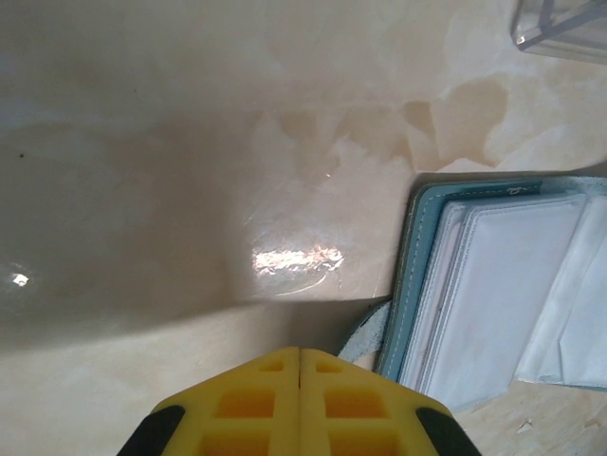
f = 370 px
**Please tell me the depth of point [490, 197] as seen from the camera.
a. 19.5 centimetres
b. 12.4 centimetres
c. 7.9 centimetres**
b

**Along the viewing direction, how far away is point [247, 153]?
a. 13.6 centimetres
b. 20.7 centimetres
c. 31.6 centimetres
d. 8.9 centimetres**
d

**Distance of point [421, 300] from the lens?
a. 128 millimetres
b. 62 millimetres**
a

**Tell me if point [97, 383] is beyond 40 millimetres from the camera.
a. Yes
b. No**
a

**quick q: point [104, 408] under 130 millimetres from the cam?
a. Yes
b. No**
a

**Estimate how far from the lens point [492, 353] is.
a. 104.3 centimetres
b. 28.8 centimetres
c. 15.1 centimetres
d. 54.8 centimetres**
c

